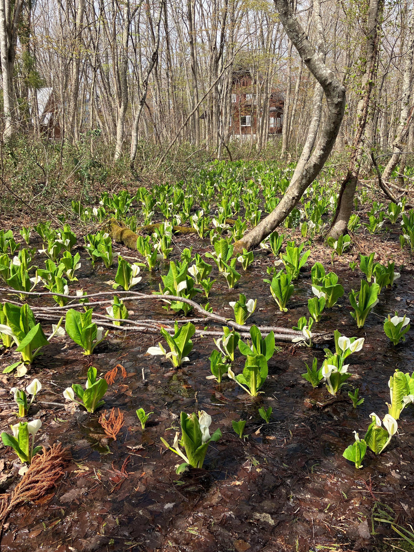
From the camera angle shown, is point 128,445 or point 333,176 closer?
point 128,445

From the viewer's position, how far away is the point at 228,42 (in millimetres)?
12704

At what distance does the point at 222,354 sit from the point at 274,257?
2554 mm

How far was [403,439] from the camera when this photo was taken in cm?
168

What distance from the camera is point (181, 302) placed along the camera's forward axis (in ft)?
9.49

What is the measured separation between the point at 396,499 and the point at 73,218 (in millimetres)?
5612

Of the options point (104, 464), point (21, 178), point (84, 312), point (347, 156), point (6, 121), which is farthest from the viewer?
point (6, 121)

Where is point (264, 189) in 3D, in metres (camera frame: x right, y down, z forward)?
(1.35, -2.05, 8.92)

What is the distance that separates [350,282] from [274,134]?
28385mm

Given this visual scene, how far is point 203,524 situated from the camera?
1.30m

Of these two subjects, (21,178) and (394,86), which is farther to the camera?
(394,86)

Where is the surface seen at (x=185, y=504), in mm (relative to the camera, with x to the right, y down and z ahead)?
(-78, 833, 1375)

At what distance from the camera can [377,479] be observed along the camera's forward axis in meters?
1.48

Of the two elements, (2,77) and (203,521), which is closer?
(203,521)

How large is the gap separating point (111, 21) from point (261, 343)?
9609mm

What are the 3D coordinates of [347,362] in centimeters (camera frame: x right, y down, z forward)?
(87, 53, 233)

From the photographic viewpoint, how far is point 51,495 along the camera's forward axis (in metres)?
1.41

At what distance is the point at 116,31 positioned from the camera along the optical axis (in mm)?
9422

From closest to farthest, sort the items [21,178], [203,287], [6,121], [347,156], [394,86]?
1. [203,287]
2. [347,156]
3. [21,178]
4. [6,121]
5. [394,86]

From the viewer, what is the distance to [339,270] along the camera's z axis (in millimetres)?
4135

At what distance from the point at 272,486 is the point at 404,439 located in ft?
2.19

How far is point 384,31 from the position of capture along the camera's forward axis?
4353 millimetres

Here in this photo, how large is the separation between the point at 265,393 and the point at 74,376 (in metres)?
1.10
